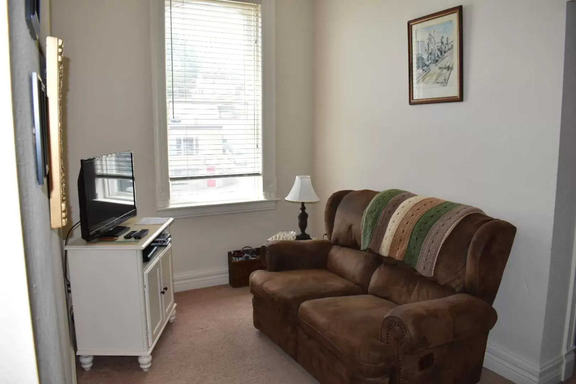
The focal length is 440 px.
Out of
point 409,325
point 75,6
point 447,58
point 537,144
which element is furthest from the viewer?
point 75,6

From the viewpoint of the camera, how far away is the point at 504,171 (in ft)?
8.31

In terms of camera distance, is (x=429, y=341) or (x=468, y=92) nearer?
(x=429, y=341)

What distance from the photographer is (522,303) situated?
8.20ft

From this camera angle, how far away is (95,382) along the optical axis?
2.56 metres

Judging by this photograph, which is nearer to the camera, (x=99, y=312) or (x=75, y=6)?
(x=99, y=312)

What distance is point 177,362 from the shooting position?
277 centimetres

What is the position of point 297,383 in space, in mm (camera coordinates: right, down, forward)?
(54, 1098, 2545)

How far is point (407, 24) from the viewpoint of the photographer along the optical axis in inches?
123

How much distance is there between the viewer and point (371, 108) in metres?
3.58

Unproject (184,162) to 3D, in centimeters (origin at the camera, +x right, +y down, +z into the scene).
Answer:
(-90, -26, 388)

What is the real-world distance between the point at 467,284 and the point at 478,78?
4.04 ft

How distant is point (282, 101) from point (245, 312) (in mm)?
1980

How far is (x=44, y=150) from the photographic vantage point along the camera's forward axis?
0.86m

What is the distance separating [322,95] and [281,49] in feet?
1.89

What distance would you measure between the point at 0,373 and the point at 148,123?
124 inches

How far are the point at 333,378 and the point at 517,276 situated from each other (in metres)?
1.19

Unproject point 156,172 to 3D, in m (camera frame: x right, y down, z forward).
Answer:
(-1.11, -0.16, 3.77)

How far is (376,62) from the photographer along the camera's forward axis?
348 cm

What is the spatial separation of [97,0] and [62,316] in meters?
2.94

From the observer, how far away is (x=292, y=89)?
168 inches

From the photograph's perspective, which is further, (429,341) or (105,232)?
(105,232)

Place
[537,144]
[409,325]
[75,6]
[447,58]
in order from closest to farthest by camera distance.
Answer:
[409,325]
[537,144]
[447,58]
[75,6]
